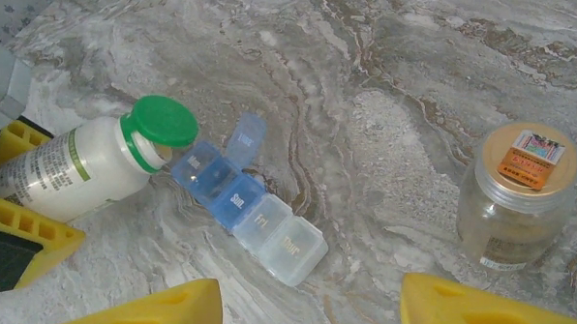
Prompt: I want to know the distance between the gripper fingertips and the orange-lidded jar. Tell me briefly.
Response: Around 108 mm, I'd say.

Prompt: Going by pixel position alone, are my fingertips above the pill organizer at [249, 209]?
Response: No.

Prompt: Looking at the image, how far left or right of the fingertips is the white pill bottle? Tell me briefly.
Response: Maybe 130 mm left.

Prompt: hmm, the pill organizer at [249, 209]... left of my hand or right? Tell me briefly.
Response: Left, that's it.

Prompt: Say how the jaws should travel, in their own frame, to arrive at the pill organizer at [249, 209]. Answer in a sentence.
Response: It's 41 mm left, 80 mm down and 156 mm forward.

